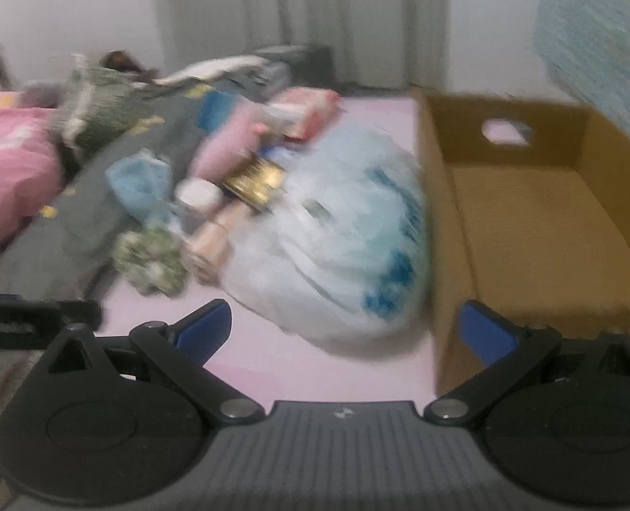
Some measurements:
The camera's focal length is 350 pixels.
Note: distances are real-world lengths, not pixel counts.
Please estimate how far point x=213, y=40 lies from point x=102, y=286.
About 274 centimeters
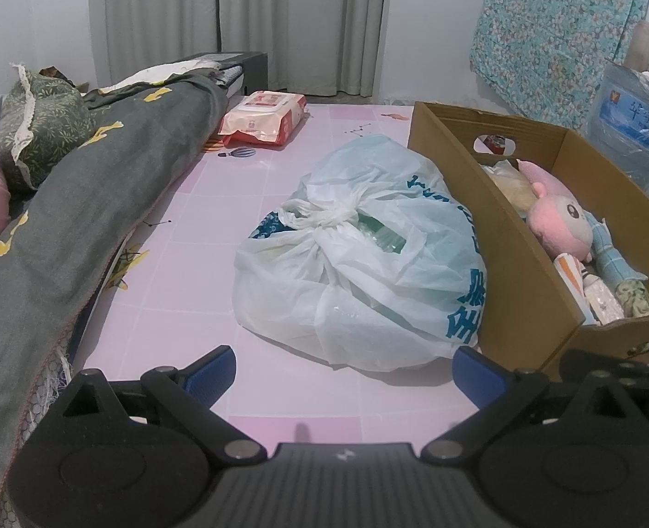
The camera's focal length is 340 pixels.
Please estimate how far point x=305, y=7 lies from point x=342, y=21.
About 27 centimeters
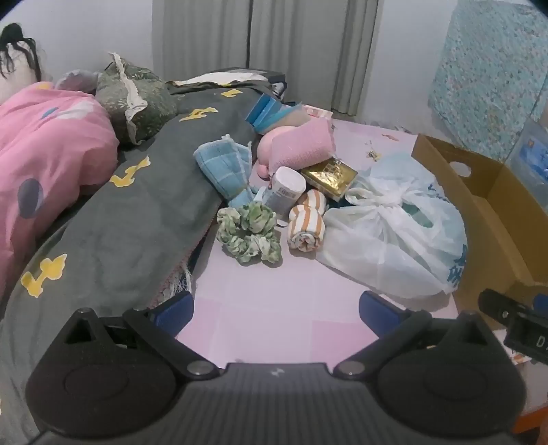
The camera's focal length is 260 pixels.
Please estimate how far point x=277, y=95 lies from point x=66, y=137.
About 57 centimeters
